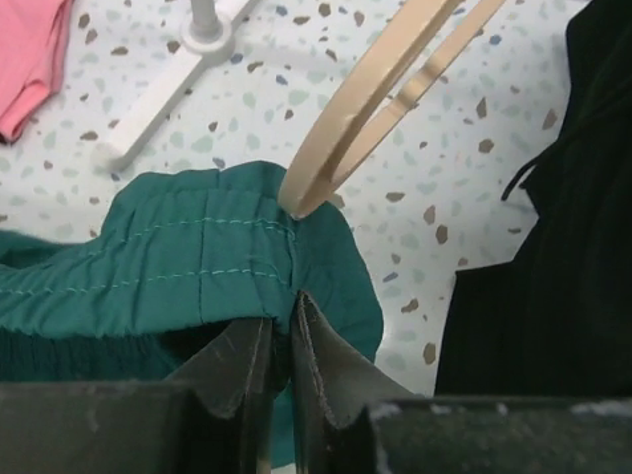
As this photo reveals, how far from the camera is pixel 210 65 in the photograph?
1.877ft

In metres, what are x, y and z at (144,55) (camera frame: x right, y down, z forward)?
(-0.193, -0.204, 0.572)

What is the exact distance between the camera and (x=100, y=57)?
0.569 m

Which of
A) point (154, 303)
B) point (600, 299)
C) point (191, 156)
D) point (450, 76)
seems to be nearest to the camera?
point (154, 303)

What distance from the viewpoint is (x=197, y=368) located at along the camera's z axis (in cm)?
8.6

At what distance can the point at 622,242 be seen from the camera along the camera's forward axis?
0.295 m

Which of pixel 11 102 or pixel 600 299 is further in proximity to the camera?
pixel 11 102

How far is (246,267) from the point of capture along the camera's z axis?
0.431 feet

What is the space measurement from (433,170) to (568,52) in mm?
198

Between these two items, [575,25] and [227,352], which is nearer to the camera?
[227,352]

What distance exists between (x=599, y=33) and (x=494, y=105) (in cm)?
11.5

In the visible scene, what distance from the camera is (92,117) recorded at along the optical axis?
1.798 feet

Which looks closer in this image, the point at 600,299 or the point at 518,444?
the point at 518,444

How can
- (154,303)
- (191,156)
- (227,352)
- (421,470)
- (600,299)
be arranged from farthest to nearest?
(191,156)
(600,299)
(154,303)
(227,352)
(421,470)

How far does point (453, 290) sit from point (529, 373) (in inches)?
6.03

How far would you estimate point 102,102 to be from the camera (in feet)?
1.816

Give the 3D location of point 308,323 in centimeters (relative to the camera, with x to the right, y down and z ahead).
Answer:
(-0.2, 1.8, 11.1)

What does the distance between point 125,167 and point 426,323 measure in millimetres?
343

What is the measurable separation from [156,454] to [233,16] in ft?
1.985

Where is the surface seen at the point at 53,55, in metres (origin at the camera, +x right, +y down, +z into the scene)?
(-0.287, -0.199, 0.551)

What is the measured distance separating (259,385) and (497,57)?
1.983ft

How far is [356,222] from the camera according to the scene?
53.4cm

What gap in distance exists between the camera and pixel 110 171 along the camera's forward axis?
0.532 m
